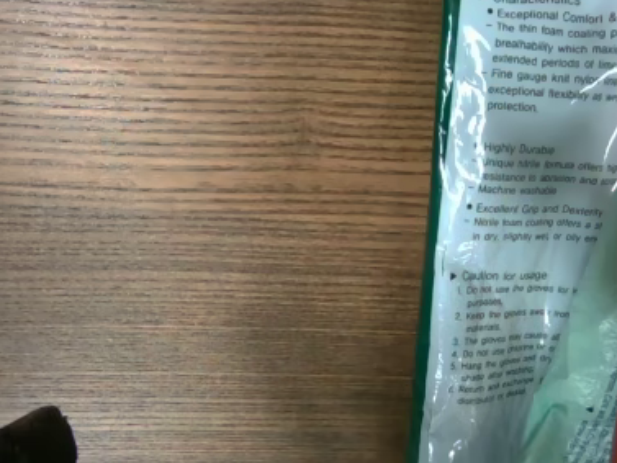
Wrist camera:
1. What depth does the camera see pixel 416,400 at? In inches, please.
6.2 in
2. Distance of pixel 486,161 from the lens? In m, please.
0.127 m
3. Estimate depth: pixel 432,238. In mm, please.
135 mm
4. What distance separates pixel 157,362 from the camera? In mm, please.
159 mm
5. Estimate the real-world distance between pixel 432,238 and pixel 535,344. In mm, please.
42 mm
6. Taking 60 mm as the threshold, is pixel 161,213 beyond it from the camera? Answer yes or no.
yes
